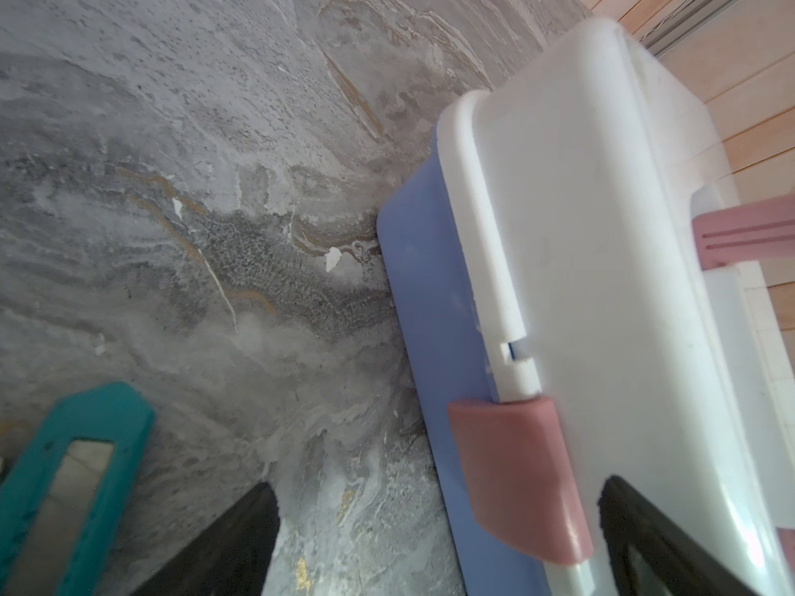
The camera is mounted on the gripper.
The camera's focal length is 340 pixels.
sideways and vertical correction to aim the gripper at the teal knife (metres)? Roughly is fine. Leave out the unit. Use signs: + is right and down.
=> [-0.11, +0.00]
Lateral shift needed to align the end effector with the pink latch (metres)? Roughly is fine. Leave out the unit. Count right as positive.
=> +0.03
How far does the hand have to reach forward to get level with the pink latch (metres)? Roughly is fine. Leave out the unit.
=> 0.02
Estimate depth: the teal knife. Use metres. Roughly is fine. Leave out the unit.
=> 0.09
